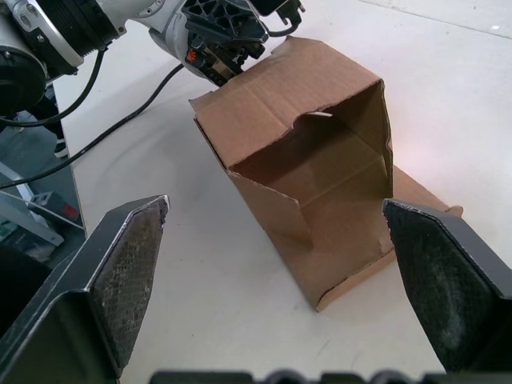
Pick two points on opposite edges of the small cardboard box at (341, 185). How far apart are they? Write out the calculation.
True size ≈ 15.8 cm
Endpoints: (262, 61), (390, 261)
Apparent size = sqrt((390 - 262)^2 + (261 - 61)^2) = 237 px
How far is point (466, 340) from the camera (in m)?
0.06
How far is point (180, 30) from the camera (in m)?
0.25
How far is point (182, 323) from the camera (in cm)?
20.2
